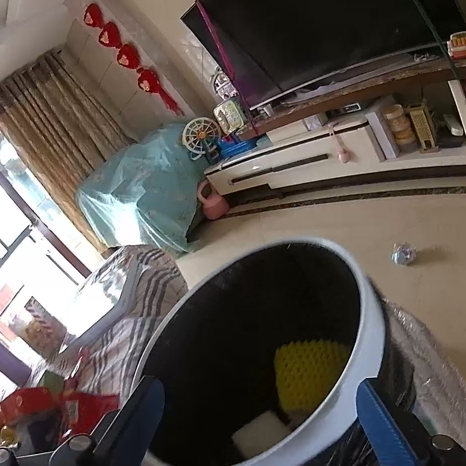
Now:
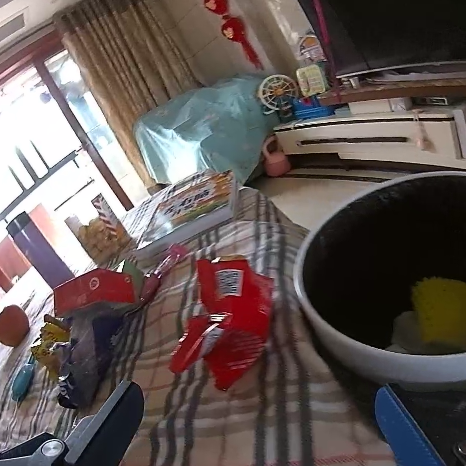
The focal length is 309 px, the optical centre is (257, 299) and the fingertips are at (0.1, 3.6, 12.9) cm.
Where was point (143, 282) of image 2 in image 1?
[64, 385]
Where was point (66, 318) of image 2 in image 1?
[11, 425]
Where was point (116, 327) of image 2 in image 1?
[49, 426]
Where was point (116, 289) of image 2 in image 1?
[37, 401]
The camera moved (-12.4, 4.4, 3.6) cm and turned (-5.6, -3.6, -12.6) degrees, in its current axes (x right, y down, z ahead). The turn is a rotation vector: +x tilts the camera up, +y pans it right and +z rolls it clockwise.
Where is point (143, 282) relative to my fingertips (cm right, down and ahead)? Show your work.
Match in image 1: (64, 385)
Lens distortion: too large to triangulate
Depth by eye ~ 33.3 cm
Right of the camera ~ -12.8 cm
Down from the camera ~ -1.9 cm
Offset = (right, down, depth) - fingertips = (-12.8, -1.9, 33.3) - (0.1, 3.6, 12.9) = (-12.9, -5.5, 20.4) cm
Between the fingers? no
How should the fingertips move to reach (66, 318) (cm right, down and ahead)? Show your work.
Match in image 1: (11, 425)
Lens distortion: too large to triangulate
Depth by eye ~ 27.4 cm
Right of the camera ~ -19.8 cm
Down from the camera ~ 2.0 cm
Offset = (right, down, depth) - fingertips = (-19.8, 2.0, 27.4) - (0.1, 3.6, 12.9) = (-19.9, -1.6, 14.5) cm
Between the fingers? no
